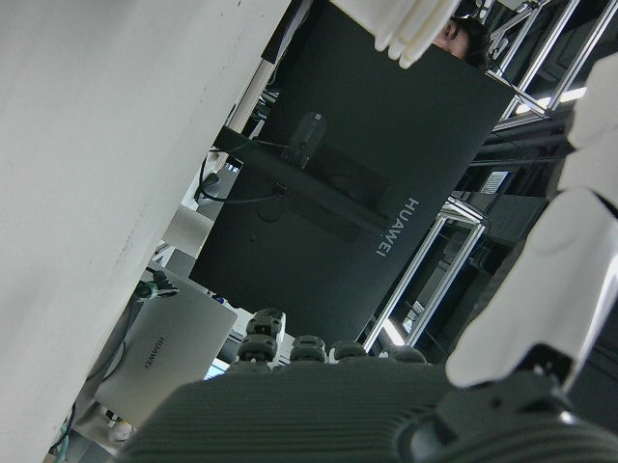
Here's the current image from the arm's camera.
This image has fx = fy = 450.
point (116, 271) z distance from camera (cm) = 42
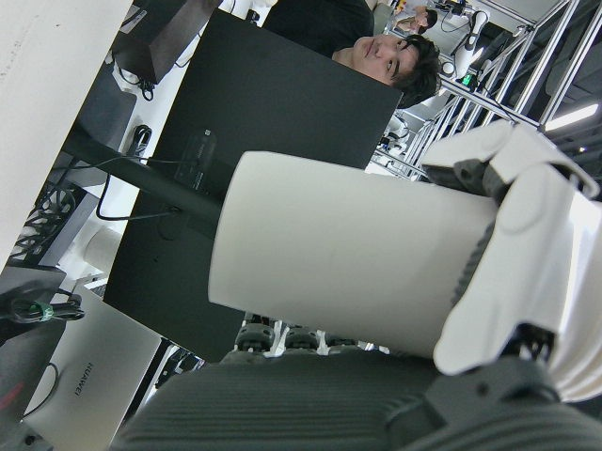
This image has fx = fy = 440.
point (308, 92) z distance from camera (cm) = 65
